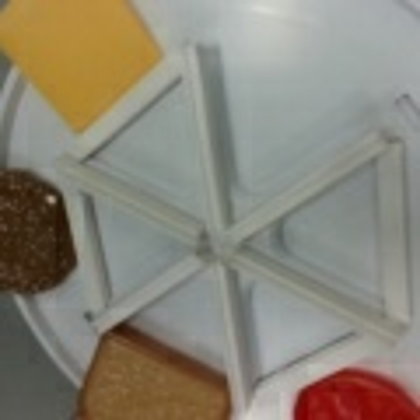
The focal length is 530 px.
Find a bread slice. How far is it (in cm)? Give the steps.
Position in the image: (131, 376)
Endpoints: (89, 372), (215, 372)
Span in the image = 215 - 89 = 126 px
True span ~ 7.0 cm
Distance from the camera = focal length * true span / span in the image = 530 * 7.0 / 126 = 29.4 cm
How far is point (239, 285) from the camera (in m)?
0.264
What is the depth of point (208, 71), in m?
0.237
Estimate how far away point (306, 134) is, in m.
0.237
